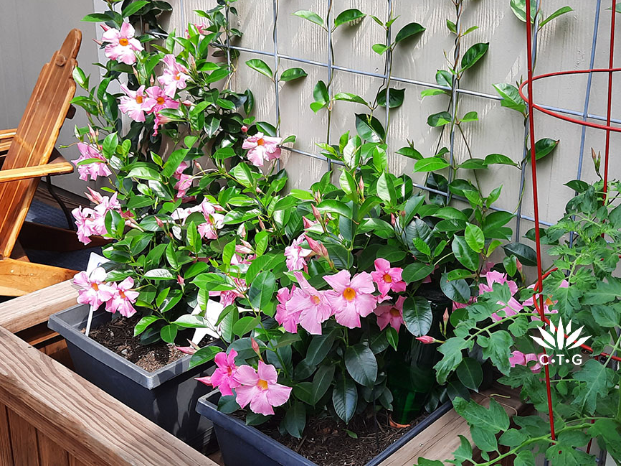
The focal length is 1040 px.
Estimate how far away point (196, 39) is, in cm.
227.9
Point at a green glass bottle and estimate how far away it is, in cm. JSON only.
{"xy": [415, 365], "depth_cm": 180.9}
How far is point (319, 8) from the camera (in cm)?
212.7
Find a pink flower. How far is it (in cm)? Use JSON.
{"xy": [351, 297], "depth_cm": 165.1}
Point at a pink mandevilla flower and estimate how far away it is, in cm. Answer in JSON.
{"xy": [310, 305], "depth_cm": 163.5}
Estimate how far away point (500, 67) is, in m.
1.875
